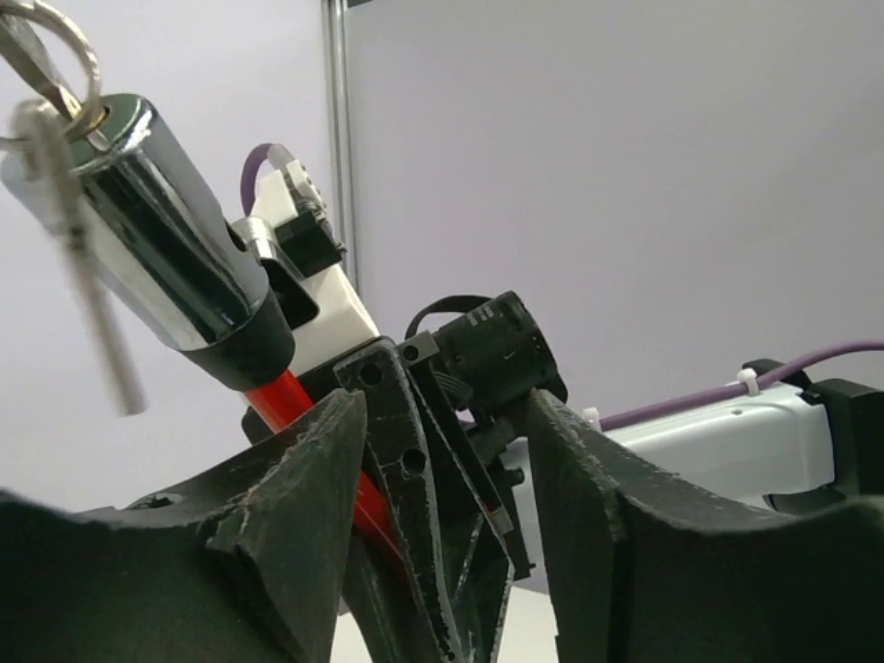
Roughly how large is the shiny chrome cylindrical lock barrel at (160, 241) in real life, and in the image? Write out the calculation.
Actual size ≈ 7.6 cm
Opposite edges: (94, 141), (257, 386)
Apparent size = √((257 − 94)² + (386 − 141)²) = 294 px
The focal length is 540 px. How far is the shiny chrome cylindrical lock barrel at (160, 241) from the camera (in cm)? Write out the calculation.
Distance = focal length × actual size / apparent size = 540 × 7.6 / 294 = 14.0 cm
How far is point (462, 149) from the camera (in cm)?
81.7
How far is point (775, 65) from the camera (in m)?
0.628
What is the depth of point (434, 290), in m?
0.875
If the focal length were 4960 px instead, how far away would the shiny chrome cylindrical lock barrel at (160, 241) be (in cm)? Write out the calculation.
Distance = focal length × actual size / apparent size = 4960 × 7.6 / 294 = 128.2 cm
